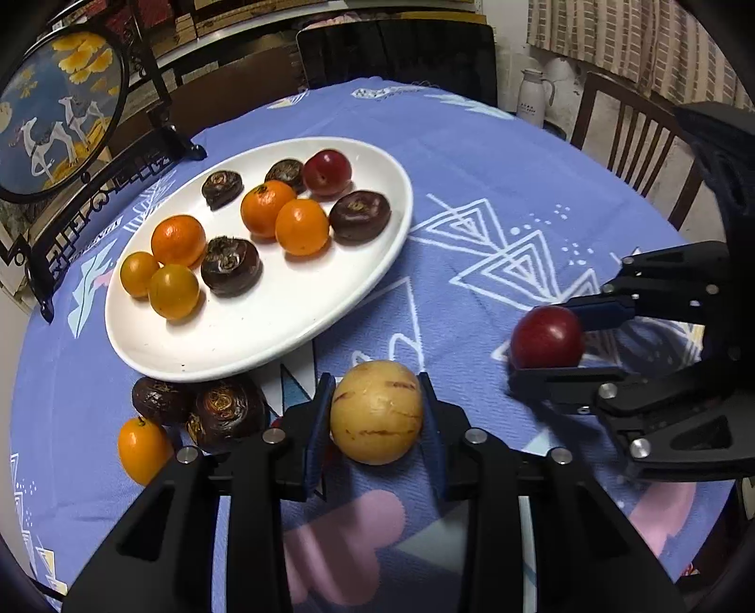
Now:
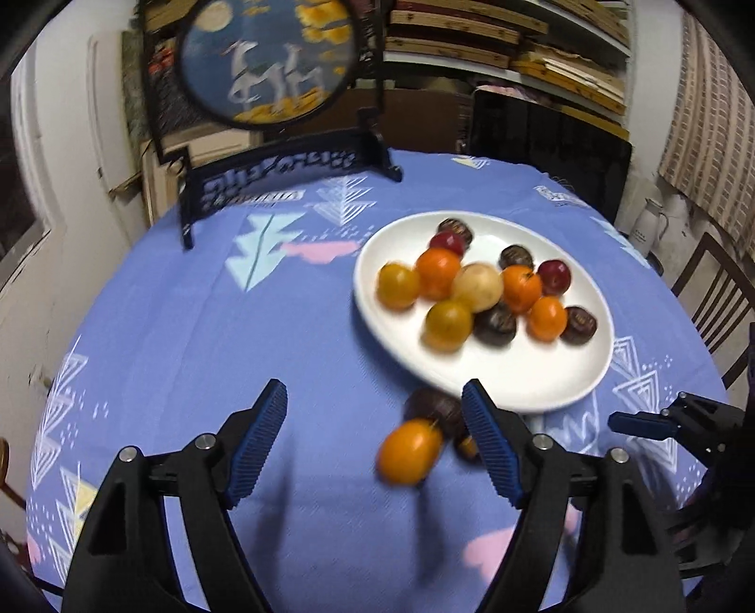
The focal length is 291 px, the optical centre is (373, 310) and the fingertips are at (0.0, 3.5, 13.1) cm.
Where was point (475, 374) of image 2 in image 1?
[211, 335]
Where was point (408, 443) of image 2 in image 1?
[127, 444]
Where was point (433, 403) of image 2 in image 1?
[137, 393]
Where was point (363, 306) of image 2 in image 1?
[105, 315]
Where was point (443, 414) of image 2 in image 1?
[144, 404]
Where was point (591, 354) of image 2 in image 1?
[382, 245]
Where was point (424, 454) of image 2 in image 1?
[143, 449]
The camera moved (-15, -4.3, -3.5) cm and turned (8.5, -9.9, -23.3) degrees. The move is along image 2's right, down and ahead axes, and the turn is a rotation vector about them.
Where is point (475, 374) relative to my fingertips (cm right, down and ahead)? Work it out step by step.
In image 1: (211, 335)
Lens distortion: too large to triangulate
Depth by eye ≈ 20.7 cm
Right of the camera ≈ 7.7 cm
Down from the camera ≈ 4.9 cm
Offset = (right, down, depth) - fingertips = (7.7, 4.9, 20.7) - (0.0, 3.5, 13.1) = (7.7, 1.4, 7.6) cm
Would the fingertips close on that exact spot? no
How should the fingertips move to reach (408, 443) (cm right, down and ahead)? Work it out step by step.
In image 1: (127, 444)
Lens distortion: too large to triangulate
Depth by eye ≈ 14.6 cm
Right of the camera ≈ 1.9 cm
Down from the camera ≈ 7.3 cm
Offset = (right, down, depth) - fingertips = (1.9, 7.3, 14.6) - (0.0, 3.5, 13.1) = (1.9, 3.8, 1.5) cm
Would the fingertips close on that exact spot? no
